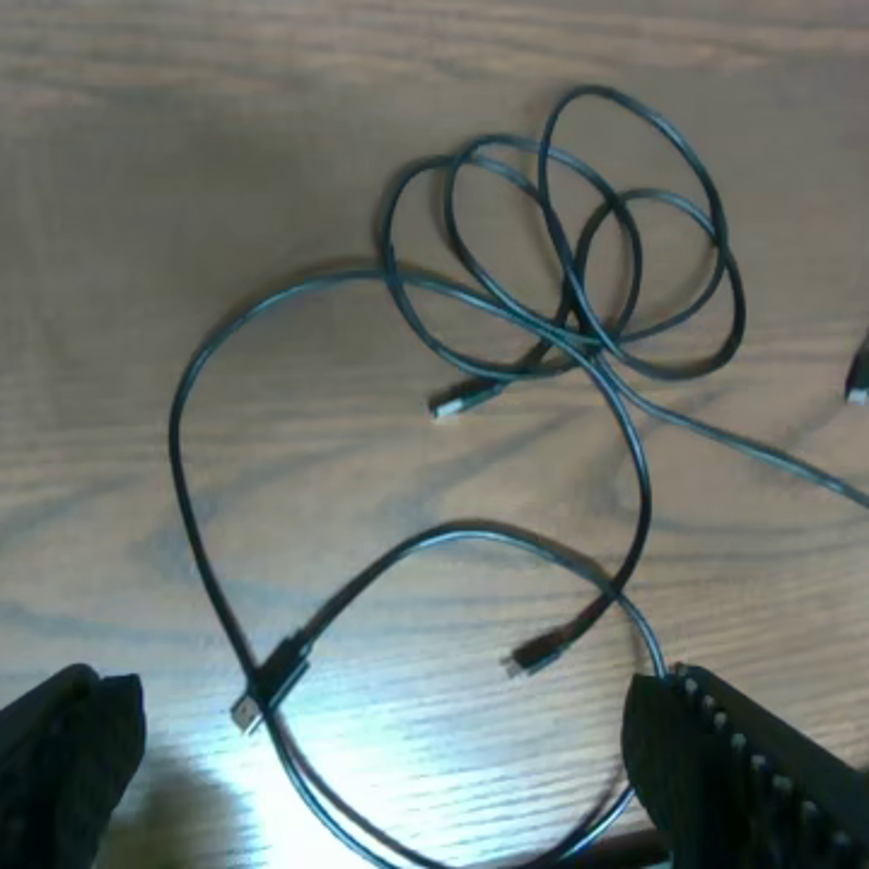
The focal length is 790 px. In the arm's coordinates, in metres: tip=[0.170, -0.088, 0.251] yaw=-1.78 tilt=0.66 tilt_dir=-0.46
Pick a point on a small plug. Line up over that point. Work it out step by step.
Small plug: at (281, 672)
Going straight down, the gripper lands at: (274, 614)
Gap right in the picture ~ 0.004 m
Gap up in the picture ~ -0.025 m
Picture right, in the arm's axes = (cos(yaw), sin(yaw)) = (cos(-1.78), sin(-1.78)) = (-0.208, -0.978)
Picture up, in the arm's axes = (-sin(yaw), cos(yaw)) = (0.978, -0.208)
Move = gap right * picture right + gap up * picture up = 0.004 * (-0.208, -0.978) + (-0.025) * (0.978, -0.208) = (-0.025, 0.001) m
New position = tip + move = (0.170, -0.088) + (-0.025, 0.001) = (0.145, -0.087) m
Distance to move = sqrt((-0.025)**2 + 0.001**2) = 0.025 m
Lined up before the move (within 0.02 m)? 0.025 >= 0.02, so no
